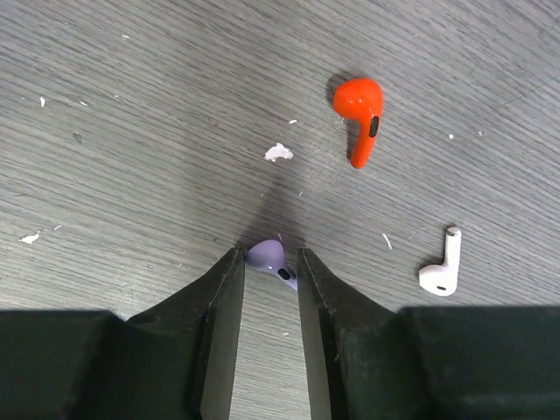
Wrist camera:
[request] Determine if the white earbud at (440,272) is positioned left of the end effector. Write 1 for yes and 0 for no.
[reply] 0
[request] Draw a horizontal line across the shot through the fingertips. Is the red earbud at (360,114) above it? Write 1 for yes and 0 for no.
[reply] 1
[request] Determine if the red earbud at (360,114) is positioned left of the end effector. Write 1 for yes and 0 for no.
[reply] 0
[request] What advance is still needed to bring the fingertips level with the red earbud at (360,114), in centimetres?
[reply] 1.7 cm
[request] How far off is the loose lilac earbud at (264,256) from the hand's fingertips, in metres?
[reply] 0.003 m
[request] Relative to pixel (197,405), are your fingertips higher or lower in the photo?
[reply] higher
